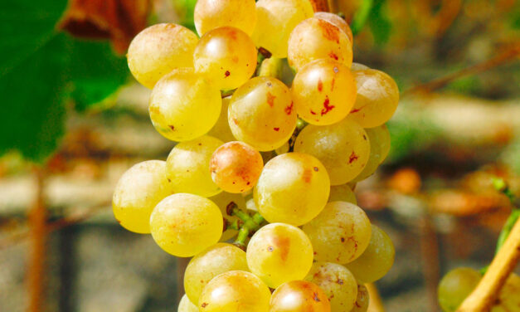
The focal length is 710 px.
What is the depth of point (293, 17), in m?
0.168
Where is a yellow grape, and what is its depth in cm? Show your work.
Pixel: (292, 189)
Edge pixels: (260, 212), (323, 167)
Size in the image = √((323 − 260)² + (212 − 167)²) = 77 px
Physical size ≈ 1.7 cm
Depth = focal length × physical size ÷ size in the image = 710 × 1.7 ÷ 77 = 15.7 cm
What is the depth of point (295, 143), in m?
0.166
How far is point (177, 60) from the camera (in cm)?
16.9
